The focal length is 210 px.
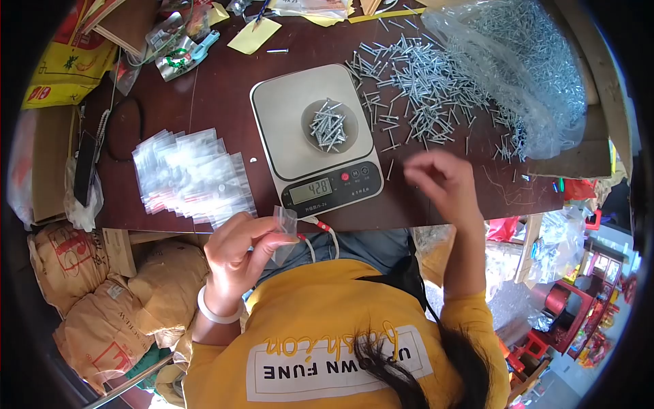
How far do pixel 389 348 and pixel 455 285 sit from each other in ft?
0.607

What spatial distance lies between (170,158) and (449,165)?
403mm

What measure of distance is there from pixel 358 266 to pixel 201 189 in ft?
0.939

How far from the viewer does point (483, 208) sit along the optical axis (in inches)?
14.35

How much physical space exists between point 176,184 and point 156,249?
0.516 m

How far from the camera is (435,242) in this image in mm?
652

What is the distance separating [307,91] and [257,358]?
332 mm

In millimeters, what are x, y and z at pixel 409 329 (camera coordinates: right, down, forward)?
(97, 148, 200)

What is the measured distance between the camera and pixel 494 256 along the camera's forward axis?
876 mm

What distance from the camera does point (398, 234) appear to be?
1.252ft

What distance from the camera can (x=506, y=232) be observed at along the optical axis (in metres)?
0.680

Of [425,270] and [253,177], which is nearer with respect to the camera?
[253,177]

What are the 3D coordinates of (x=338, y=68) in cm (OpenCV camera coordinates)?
(1.6, -18.7, 24.8)

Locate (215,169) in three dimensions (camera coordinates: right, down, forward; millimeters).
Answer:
(-170, -52, 284)

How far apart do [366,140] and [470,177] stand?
0.145 m

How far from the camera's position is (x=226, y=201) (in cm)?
29.3

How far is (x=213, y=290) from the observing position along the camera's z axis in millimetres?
211

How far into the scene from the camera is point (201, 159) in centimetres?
27.7

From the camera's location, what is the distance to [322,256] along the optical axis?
347mm
